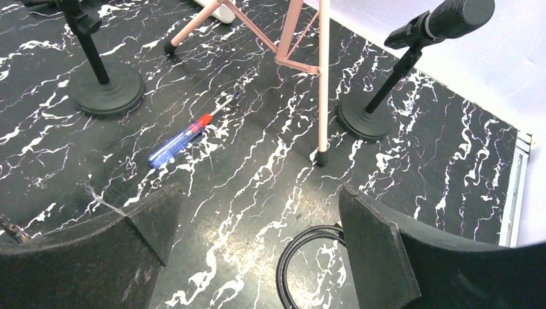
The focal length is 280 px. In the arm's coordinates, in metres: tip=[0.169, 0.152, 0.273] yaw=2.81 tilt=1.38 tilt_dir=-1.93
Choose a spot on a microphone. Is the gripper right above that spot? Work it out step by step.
Microphone: at (460, 16)
Where the gripper would land: (233, 264)
Offset right in the image ~ 0.210 m
Offset up in the image ~ 0.209 m
Image right, in the arm's axes = (cos(yaw), sin(yaw)) = (cos(2.81), sin(2.81)) = (-0.946, 0.326)
Image up, in the arm's axes = (-sin(yaw), cos(yaw)) = (-0.326, -0.946)
Move = offset right * image right + offset up * image up = 0.210 * (-0.946, 0.326) + 0.209 * (-0.326, -0.946) = (-0.267, -0.129) m
Goal = tip + move = (0.169, 0.152) + (-0.267, -0.129) = (-0.098, 0.023) m
Distance to move = sqrt((-0.267)**2 + (-0.129)**2) = 0.297 m
Lined up (within 0.02 m)? 0.297 >= 0.02, so no
